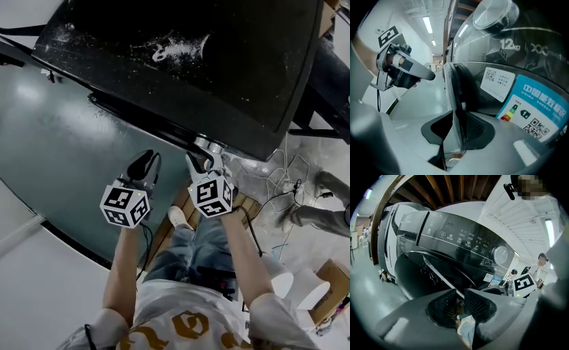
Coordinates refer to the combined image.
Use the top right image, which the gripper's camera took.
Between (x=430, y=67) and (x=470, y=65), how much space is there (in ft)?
8.83

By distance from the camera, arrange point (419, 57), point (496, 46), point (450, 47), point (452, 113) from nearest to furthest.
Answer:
1. point (496, 46)
2. point (452, 113)
3. point (450, 47)
4. point (419, 57)

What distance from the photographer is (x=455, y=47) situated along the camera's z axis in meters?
0.20

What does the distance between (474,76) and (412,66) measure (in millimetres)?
117

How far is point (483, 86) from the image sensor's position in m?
0.07

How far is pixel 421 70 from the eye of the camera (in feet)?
0.28

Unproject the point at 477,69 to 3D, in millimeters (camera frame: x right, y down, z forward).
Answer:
(32, -30, 86)

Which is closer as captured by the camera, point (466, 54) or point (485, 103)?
point (485, 103)

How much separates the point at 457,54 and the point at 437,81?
199.8 cm

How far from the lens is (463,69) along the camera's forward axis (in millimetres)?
131

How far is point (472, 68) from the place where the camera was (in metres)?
0.10

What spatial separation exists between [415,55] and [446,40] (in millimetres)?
1444

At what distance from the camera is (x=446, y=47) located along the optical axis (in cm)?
138.6

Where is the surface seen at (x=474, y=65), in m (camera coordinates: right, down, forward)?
(0.029, -0.039, 0.092)

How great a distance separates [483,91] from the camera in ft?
0.25

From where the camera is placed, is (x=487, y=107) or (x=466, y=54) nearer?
(x=487, y=107)

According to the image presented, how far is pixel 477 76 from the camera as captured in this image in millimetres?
87
